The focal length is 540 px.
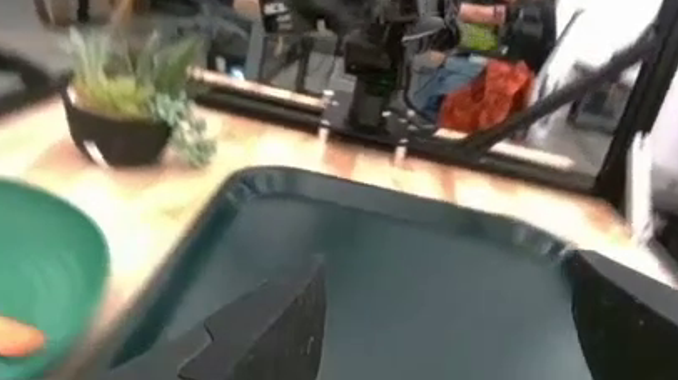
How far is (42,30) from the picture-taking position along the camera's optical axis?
3.97 m

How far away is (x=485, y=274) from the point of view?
0.50 m

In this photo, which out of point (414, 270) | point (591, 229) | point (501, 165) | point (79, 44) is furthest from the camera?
point (501, 165)

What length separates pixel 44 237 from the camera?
382 mm

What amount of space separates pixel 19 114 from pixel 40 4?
4.30 meters

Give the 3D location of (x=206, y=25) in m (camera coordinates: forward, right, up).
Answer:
(4.747, -1.121, 1.413)

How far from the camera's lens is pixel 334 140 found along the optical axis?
29.53 inches

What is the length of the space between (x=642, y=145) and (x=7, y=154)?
74.4 cm

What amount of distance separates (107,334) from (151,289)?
0.114 ft

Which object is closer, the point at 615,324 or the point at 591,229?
the point at 615,324

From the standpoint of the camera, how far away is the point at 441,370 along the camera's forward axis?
0.36 m

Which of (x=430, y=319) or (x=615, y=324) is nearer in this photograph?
(x=615, y=324)

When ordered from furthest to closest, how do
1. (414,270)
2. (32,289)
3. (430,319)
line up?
(414,270), (430,319), (32,289)

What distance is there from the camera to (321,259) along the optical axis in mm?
464

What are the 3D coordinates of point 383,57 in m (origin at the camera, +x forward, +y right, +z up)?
(0.691, 0.058, 0.171)

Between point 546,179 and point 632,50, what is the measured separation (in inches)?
8.18

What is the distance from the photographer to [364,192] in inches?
22.31

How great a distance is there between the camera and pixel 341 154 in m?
0.71

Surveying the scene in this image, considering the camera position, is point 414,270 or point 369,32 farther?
point 369,32

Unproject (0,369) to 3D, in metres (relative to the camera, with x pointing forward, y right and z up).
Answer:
(0.302, -0.175, -0.094)

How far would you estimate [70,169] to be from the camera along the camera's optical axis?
519mm

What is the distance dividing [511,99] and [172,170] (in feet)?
6.82

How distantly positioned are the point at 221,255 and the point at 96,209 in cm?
11.6
